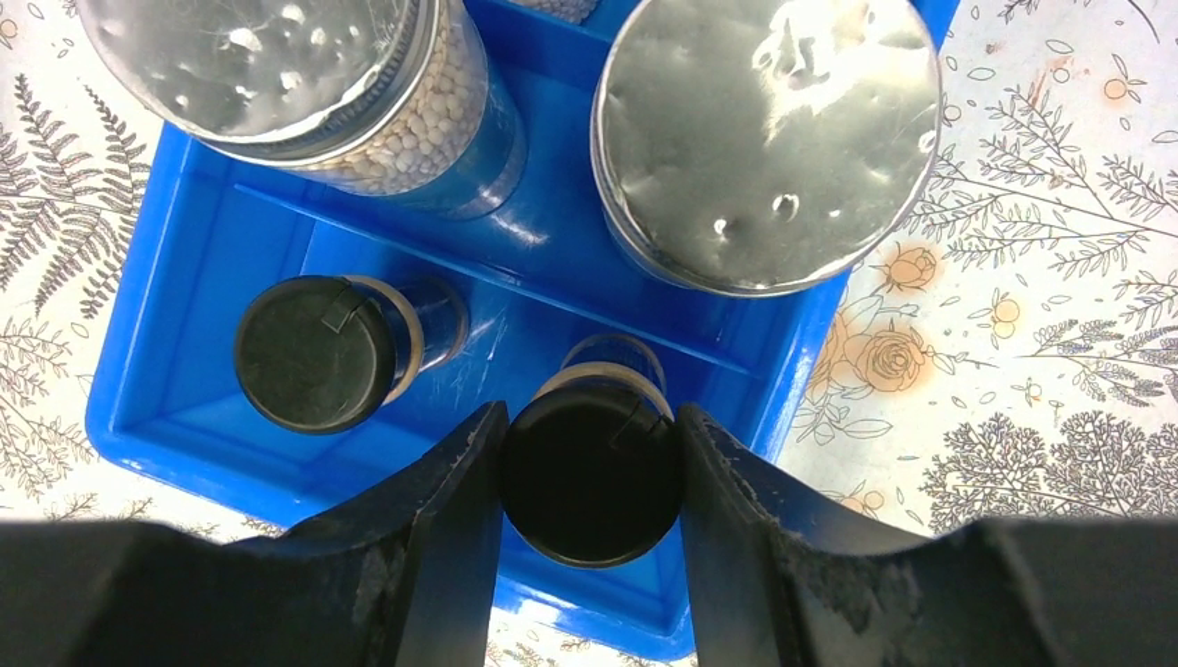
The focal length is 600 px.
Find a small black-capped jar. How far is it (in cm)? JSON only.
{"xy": [341, 336], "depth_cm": 14.9}
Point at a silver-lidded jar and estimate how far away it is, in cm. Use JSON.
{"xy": [767, 131], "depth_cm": 9.5}
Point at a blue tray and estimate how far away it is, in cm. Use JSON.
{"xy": [243, 228], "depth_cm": 20.5}
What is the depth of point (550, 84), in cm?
24.2
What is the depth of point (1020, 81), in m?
0.242
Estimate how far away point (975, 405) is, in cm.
25.5
